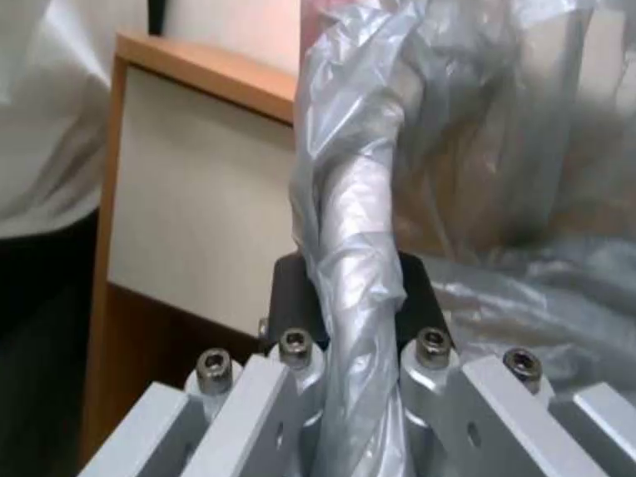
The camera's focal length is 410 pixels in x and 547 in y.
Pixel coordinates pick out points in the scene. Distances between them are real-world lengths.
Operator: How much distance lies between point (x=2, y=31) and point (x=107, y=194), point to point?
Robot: That's roughly 160 mm.
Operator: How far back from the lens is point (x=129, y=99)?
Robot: Somewhere near 309 mm.
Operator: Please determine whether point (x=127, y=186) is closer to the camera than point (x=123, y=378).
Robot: yes
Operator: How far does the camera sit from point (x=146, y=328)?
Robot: Around 470 mm.
